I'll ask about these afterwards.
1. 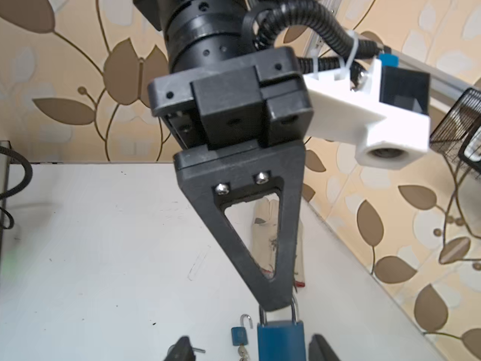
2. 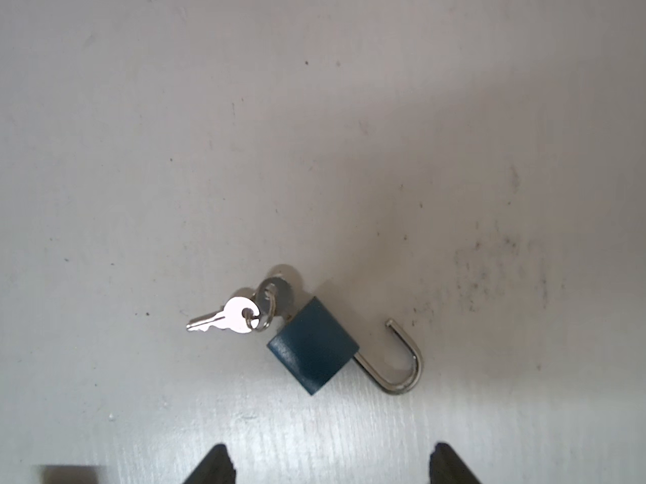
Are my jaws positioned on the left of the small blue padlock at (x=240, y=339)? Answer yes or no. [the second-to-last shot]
No
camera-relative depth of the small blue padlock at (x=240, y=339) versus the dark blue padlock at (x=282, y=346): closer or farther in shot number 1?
Farther
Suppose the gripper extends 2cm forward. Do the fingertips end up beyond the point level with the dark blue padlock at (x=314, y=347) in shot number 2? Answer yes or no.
No
